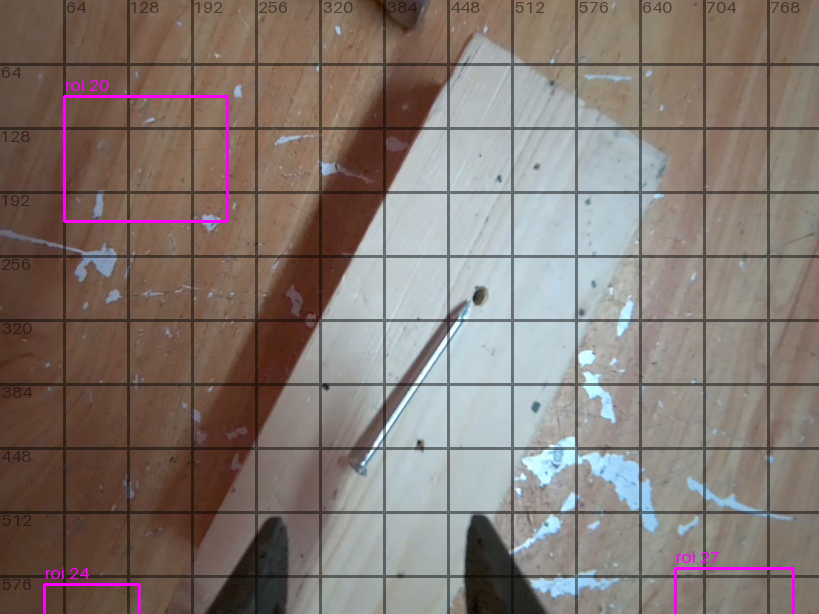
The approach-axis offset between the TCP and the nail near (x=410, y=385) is 5.0 centimeters.
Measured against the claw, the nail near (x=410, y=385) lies right.
